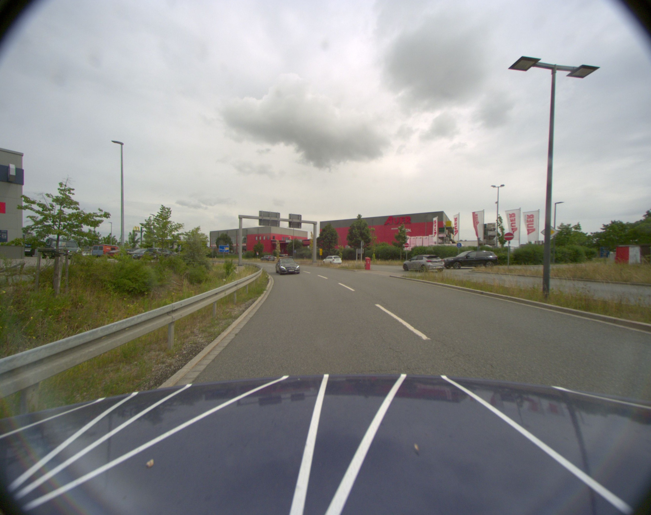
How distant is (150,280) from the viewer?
43.8 ft

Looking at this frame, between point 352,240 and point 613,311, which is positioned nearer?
point 613,311

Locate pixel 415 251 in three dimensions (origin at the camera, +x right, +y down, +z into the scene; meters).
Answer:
(13.68, -1.36, 35.28)

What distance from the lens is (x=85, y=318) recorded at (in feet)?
28.2

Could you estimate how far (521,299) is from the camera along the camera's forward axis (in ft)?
24.8

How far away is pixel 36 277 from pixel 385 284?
50.2 ft

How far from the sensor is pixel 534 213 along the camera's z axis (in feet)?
98.3

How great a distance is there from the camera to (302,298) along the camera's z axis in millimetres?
9226

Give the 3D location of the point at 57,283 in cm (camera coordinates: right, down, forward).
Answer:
(-1039, 92, 883)

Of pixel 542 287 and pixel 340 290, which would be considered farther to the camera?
pixel 340 290

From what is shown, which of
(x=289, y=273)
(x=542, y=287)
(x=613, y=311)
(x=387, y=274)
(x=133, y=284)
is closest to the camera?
(x=613, y=311)

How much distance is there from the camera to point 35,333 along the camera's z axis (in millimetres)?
7138

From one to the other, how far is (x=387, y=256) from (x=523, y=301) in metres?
35.0

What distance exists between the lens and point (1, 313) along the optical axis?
7.04 meters

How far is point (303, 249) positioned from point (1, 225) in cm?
5903

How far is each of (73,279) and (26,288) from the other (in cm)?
154

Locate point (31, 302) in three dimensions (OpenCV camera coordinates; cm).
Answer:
(-1017, 147, 787)

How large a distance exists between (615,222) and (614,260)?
67.8 m

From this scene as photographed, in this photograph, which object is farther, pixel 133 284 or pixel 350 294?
pixel 133 284

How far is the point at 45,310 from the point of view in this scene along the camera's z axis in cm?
792

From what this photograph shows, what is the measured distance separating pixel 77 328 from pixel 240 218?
23554mm

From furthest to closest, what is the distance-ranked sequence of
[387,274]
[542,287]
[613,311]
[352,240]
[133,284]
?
[352,240], [387,274], [133,284], [542,287], [613,311]

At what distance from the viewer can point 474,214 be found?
31.1 m
